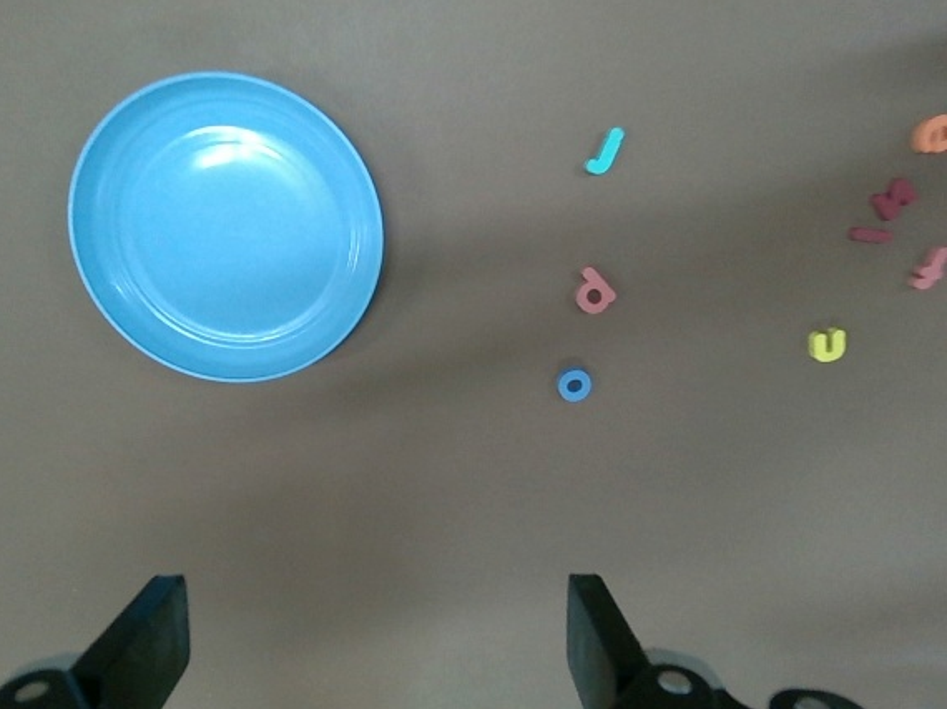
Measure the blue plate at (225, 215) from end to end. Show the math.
Physical size ≈ 19.6 cm
Endpoints: (70, 227), (381, 227)
Size in the image = 381 − 70 = 311 px
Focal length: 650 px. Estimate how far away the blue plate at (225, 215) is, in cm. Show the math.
Depth = focal length × physical size / size in the image = 650 × 19.6 / 311 = 41.0 cm
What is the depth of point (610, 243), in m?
0.453
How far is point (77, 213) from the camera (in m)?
0.401
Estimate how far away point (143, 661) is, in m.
0.126
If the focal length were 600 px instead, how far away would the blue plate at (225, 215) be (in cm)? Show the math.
Depth = focal length × physical size / size in the image = 600 × 19.6 / 311 = 37.8 cm
